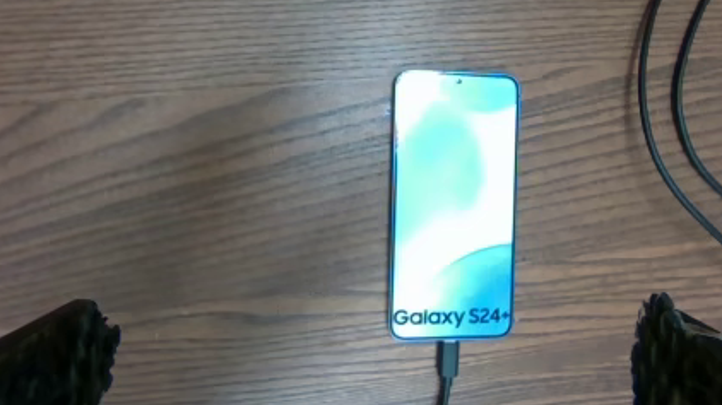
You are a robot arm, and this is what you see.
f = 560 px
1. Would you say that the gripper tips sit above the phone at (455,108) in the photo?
no
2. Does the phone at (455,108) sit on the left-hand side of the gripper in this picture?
no
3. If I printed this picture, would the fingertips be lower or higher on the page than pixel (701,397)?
higher
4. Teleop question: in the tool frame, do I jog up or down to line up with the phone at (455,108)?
down
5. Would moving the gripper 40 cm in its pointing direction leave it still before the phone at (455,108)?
no
